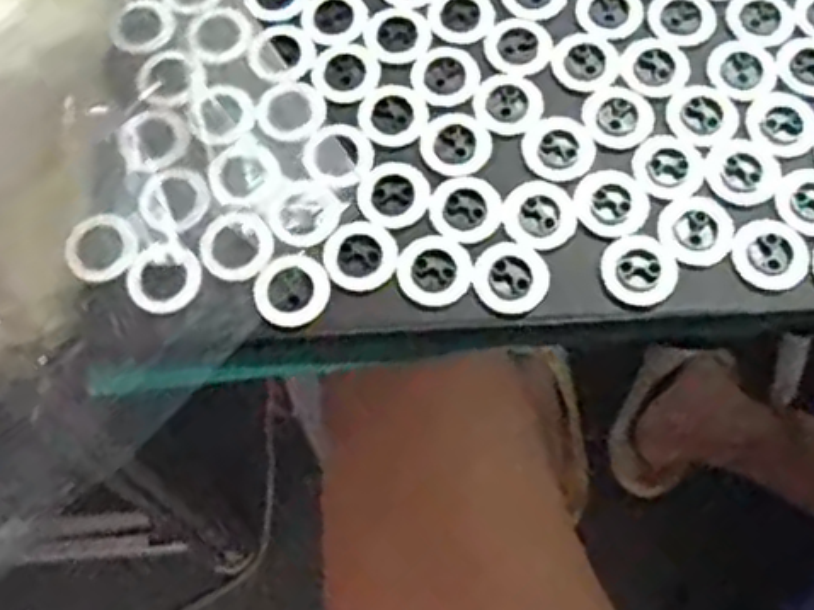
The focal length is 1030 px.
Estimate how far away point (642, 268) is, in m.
0.394
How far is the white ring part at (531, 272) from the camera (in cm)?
39.3
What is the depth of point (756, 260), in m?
0.399
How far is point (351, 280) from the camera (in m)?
0.394
